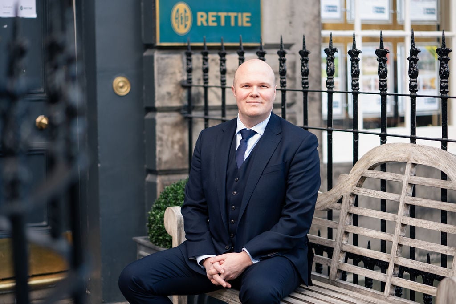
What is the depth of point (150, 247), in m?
4.678
